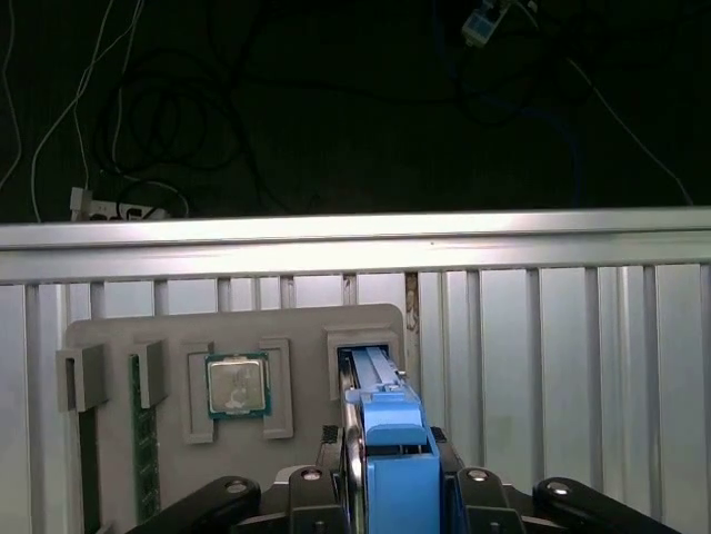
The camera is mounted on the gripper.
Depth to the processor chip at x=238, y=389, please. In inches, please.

10.1 in

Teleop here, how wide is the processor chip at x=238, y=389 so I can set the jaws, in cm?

3.5 cm

